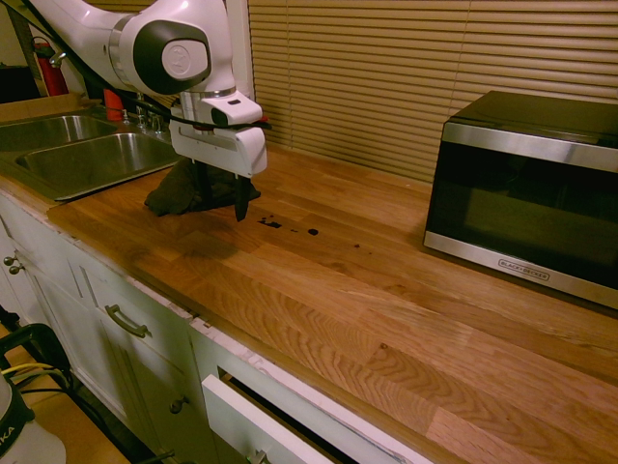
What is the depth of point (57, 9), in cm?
45.2
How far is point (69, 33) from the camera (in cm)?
47.4
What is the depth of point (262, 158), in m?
0.585
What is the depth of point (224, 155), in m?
0.600
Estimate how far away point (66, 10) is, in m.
0.461
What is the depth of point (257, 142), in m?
0.571
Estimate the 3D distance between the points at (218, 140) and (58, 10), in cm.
24.5
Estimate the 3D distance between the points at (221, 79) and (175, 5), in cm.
10.7
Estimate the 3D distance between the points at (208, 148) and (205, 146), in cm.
0.7
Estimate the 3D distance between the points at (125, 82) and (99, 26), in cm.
7.0
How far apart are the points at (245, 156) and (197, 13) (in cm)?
19.2
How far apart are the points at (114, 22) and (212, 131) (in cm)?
18.3
